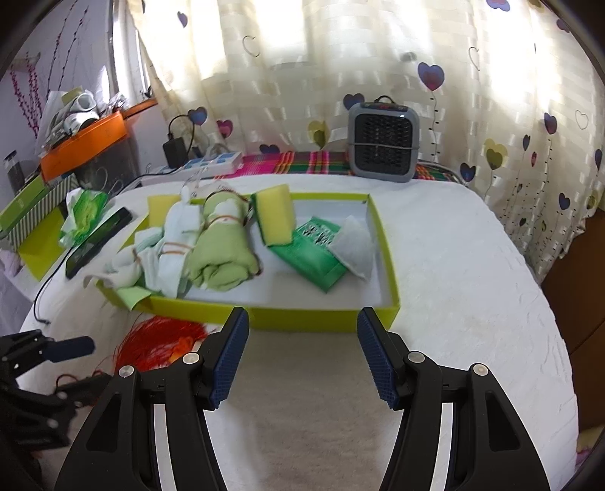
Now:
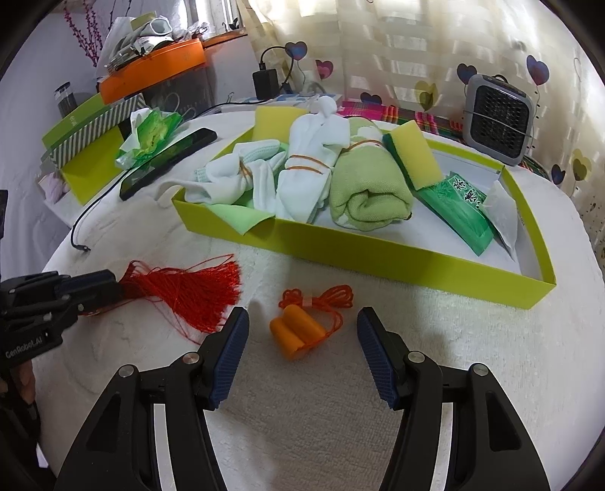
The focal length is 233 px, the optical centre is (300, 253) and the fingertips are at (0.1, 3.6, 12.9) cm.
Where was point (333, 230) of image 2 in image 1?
[184, 302]
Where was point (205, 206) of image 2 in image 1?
[114, 290]
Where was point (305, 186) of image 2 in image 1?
[172, 267]
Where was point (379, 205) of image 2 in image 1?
[221, 273]
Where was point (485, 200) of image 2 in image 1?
[333, 240]
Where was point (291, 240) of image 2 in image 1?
[164, 309]
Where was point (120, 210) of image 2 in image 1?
[67, 289]
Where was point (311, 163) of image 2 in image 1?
[176, 247]
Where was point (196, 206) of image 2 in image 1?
[110, 290]
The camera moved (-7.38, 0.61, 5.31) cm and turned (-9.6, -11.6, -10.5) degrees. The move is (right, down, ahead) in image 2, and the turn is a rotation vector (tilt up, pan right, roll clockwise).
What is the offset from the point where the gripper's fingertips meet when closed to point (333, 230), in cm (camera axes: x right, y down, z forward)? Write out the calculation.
Same point in image 1: (184, 302)
Lens distortion: too large to triangulate
Depth ~ 11.6 cm
Right of the camera = (x - centre x) * depth / focal length = (333 - 300) * 11.6 / 233 = 1.6 cm
Down from the camera = (y - centre y) * depth / focal length = (230 - 253) * 11.6 / 233 = -1.1 cm
Offset = (right, down, depth) - fingertips = (1.6, -1.1, 11.6) - (0.1, 3.6, 12.9) = (1.5, -4.7, -1.3) cm
Between the fingers? no
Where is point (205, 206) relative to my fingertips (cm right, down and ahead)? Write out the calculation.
Same point in image 1: (114, 290)
Lens distortion: too large to triangulate
Depth ~ 13.7 cm
Right of the camera ~ -6.0 cm
Down from the camera ~ -3.0 cm
Offset = (right, down, depth) - fingertips = (-6.0, -3.0, 13.7) - (0.1, 3.6, 12.9) = (-6.1, -6.6, 0.8) cm
Between the fingers? no
